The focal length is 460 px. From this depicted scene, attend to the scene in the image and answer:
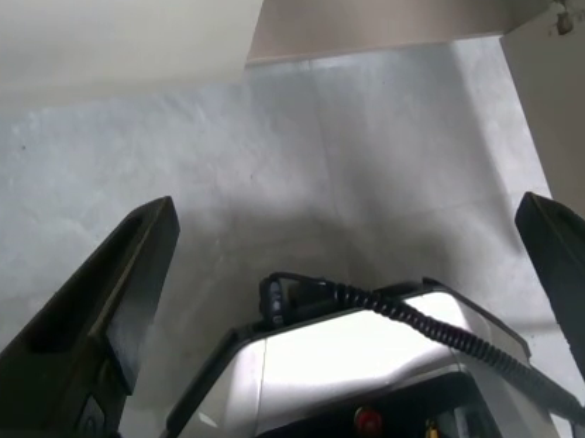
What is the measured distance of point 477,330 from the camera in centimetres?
47.4

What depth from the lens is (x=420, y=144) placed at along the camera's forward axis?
2.373 ft

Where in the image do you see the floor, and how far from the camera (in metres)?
(289, 128), 0.693 metres

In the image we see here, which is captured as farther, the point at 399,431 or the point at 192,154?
the point at 192,154

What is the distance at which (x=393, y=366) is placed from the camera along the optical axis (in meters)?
0.461

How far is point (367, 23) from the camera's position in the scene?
21.98 inches

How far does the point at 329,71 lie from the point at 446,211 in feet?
0.967

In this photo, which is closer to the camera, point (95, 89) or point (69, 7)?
point (69, 7)

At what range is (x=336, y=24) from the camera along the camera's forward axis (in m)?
0.551

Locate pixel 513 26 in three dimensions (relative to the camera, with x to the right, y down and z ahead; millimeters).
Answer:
(289, -253, 588)

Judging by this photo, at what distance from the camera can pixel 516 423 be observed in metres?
0.470

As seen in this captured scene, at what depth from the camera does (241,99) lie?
67.9 centimetres

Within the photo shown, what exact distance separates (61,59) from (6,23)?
2.92 inches

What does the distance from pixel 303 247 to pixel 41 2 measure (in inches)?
20.10

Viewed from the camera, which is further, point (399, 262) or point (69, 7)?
point (399, 262)

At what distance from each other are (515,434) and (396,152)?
0.426m

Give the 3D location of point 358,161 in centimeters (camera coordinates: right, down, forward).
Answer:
(10.3, -9.0, 71.3)

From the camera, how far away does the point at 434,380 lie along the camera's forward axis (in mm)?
460
